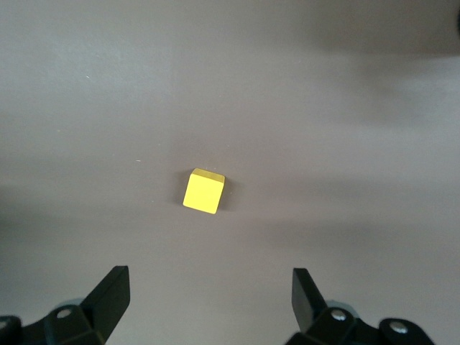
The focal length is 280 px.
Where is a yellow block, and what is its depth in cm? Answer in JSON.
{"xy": [205, 186], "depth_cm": 39.6}
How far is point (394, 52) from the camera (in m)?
0.402
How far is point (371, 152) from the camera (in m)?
0.431
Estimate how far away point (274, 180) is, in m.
0.441
